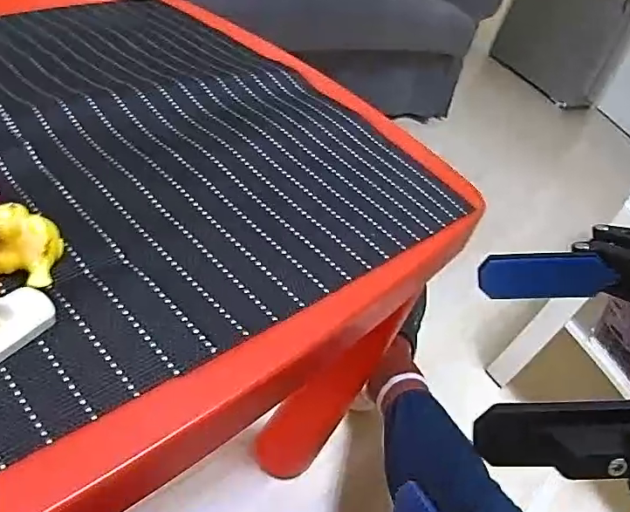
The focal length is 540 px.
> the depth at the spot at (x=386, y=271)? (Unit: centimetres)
31.8 centimetres.
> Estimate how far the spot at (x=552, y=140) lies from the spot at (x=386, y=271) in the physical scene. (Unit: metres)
Around 2.544 metres, point to point.
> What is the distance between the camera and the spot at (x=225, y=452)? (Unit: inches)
About 27.4 inches.
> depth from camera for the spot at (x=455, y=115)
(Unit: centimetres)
Somewhere near 207.7 centimetres.
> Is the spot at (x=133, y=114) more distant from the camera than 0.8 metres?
no
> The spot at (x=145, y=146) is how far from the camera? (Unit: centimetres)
Depth: 32.7 centimetres.
